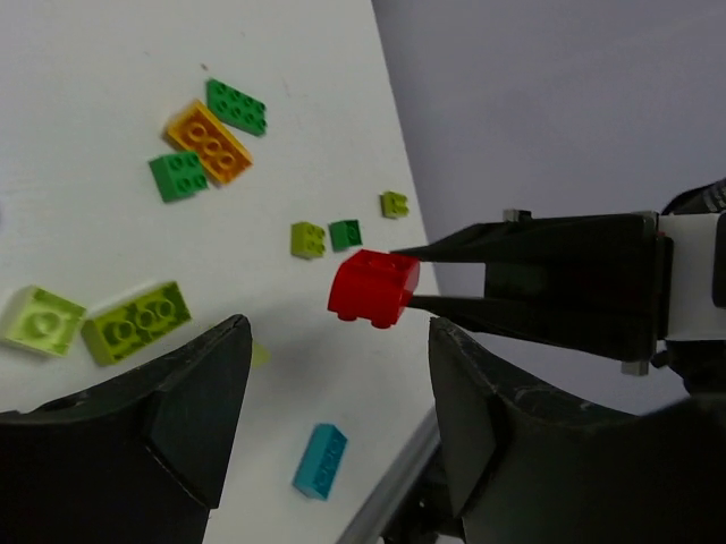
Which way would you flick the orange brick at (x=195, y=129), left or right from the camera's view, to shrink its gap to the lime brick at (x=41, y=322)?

left

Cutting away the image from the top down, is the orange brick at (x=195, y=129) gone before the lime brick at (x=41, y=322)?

yes

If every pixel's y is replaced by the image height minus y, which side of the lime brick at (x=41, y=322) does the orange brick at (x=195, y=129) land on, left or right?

right

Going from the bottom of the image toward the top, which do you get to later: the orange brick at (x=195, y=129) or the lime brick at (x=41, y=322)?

the orange brick

